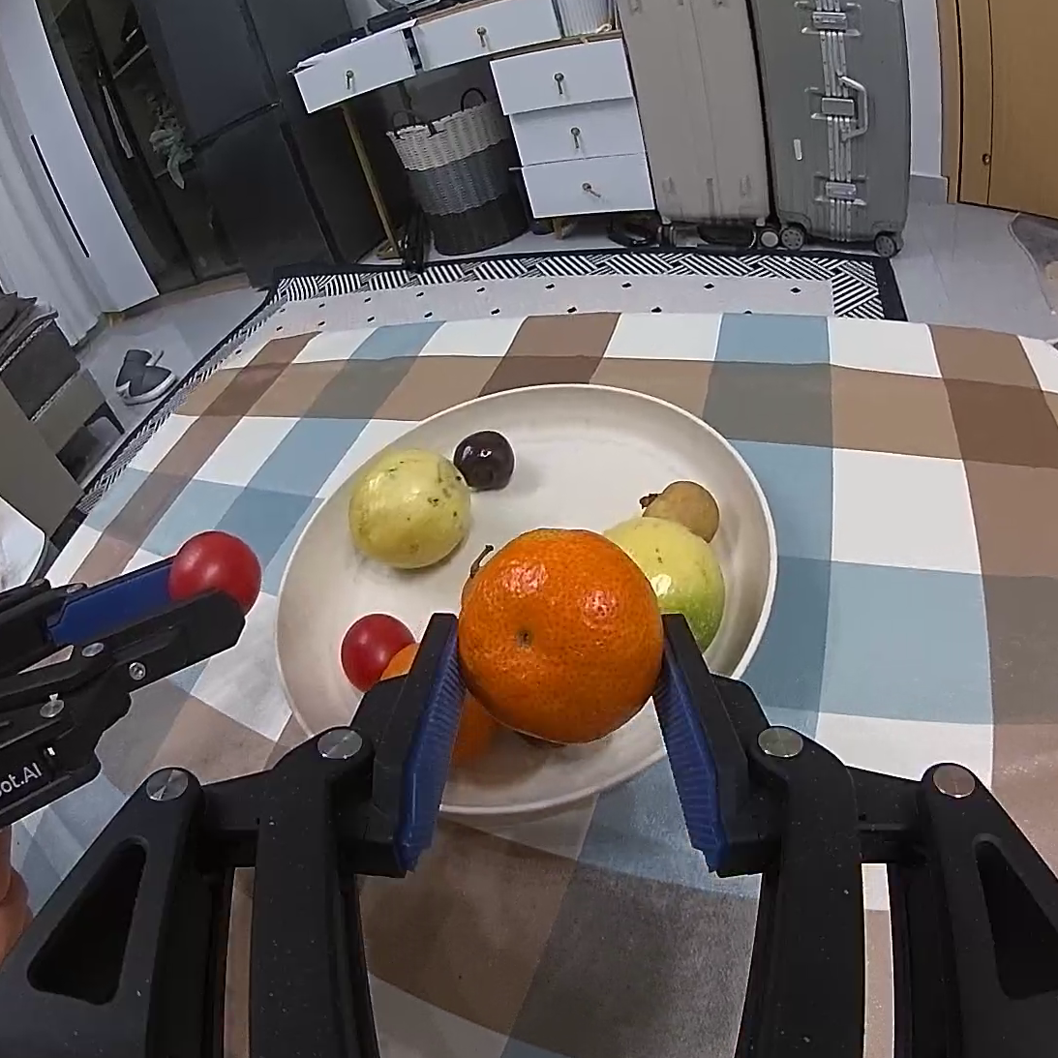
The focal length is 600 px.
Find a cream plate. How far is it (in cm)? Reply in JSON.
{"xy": [589, 448], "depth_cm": 27.5}
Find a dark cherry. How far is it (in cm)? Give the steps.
Pixel: (482, 457)
Edge pixels: (469, 435), (503, 486)
Apparent span = sqrt((503 - 469)**2 + (486 - 435)**2) = 61 px
Real span ~ 2.8 cm
Depth = focal length * real span / apparent span = 600 * 2.8 / 61 = 27.5 cm
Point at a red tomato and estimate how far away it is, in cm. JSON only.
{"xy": [214, 561], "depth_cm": 15.8}
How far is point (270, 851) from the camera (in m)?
0.054
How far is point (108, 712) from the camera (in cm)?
10.9
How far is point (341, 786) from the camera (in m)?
0.069
